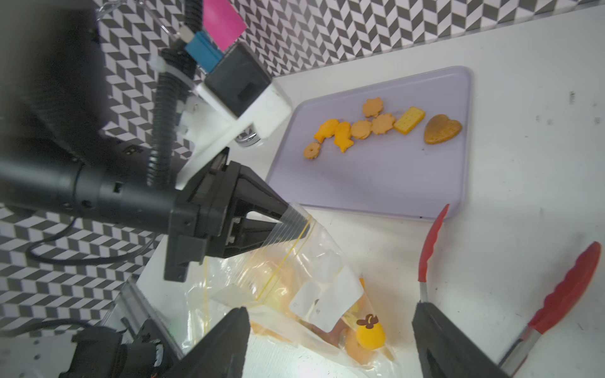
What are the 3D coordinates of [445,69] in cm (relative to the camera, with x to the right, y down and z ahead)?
(22.4, -19.8, 35.6)

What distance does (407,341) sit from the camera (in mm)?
236

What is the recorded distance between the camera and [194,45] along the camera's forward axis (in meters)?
0.119

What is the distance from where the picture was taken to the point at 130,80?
0.572 metres

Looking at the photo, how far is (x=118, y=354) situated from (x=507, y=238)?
0.582m

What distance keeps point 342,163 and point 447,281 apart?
226 mm

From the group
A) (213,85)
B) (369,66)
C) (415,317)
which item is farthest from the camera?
(369,66)

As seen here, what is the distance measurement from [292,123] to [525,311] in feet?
1.557

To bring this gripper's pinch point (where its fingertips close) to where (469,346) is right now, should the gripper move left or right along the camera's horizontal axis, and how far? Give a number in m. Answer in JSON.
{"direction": "right", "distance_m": 0.045}

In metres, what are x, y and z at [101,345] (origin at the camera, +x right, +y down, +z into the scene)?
(-0.337, 0.225, 0.338)

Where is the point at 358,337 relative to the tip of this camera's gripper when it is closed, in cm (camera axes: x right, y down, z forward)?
(4.1, 8.1, 11.6)

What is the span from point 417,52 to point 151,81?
692 mm

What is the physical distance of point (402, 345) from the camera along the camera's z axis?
23.6 centimetres

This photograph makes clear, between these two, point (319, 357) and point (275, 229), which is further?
point (319, 357)

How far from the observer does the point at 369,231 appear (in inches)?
12.17

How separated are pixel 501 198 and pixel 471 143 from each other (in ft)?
0.268

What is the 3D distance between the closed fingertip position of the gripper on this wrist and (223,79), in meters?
0.130

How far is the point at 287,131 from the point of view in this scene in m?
0.501

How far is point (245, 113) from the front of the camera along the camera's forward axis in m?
0.134

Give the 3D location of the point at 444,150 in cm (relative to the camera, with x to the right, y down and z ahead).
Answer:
(19.1, -6.0, 30.7)

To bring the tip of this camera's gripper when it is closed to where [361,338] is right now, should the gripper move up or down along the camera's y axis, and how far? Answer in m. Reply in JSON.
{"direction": "down", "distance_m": 0.080}

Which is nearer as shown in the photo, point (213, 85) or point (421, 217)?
point (213, 85)

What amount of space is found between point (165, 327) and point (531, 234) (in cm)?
59.9

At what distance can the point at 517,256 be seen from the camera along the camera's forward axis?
224 mm

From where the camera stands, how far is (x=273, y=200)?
191 mm

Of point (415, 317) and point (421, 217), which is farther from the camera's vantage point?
point (421, 217)

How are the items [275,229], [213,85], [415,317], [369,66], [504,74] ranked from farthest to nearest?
[369,66] → [504,74] → [275,229] → [213,85] → [415,317]
